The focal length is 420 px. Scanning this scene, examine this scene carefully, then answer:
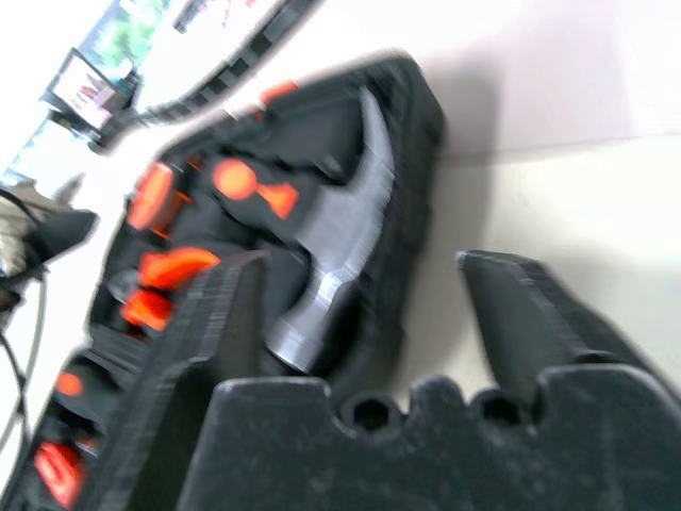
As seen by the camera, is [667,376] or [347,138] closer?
[667,376]

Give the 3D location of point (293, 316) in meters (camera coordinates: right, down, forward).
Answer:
(-0.014, 0.022, 0.147)

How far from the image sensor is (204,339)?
6.7cm

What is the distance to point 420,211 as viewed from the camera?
0.482ft

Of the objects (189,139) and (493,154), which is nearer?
(493,154)

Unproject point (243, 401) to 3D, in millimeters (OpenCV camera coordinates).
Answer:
(-13, 22, 62)

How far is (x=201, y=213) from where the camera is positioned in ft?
0.732

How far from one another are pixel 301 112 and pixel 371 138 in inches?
2.17

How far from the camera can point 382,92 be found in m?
0.163

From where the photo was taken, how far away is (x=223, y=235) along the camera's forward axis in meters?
0.203

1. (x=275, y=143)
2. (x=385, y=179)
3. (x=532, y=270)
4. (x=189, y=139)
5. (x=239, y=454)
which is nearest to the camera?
(x=239, y=454)

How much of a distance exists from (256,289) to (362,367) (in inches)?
1.93

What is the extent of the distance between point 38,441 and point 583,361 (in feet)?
0.994

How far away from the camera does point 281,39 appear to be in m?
0.300

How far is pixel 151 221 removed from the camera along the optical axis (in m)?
0.250

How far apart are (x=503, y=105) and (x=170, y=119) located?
0.327m

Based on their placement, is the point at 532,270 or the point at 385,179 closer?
the point at 532,270

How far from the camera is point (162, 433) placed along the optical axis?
2.51 inches

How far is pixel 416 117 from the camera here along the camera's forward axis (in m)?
0.151

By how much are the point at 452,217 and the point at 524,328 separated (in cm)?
7.8

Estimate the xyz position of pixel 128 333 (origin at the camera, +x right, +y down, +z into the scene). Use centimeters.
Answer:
(-12.0, 4.8, 24.5)

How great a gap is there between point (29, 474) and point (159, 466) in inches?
10.29

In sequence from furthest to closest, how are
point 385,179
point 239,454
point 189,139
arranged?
1. point 189,139
2. point 385,179
3. point 239,454
